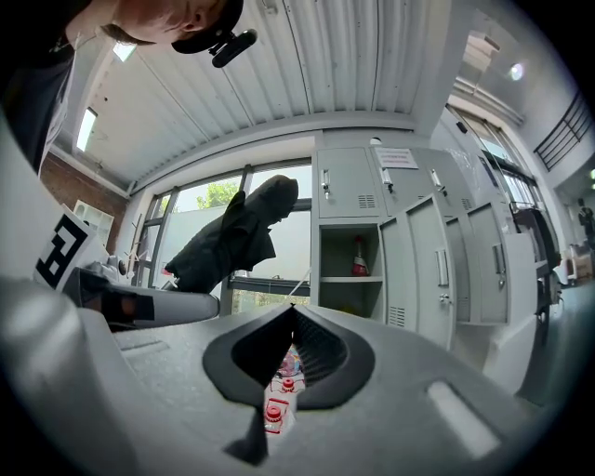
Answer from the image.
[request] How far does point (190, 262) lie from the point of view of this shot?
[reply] 12.7 cm
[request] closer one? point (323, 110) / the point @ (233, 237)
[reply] The point @ (233, 237)
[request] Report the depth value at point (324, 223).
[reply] 56.5 cm
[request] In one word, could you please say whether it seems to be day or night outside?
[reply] Day
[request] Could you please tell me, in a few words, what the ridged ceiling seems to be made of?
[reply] Corrugated metal sheeting
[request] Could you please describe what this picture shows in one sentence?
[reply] A wide-angle view from a gripper shows a room with grey lockers, large windows, a dark fabric-like object, and part of a person wearing a dark cap at the top left.
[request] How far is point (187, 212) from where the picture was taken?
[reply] 194.5 cm
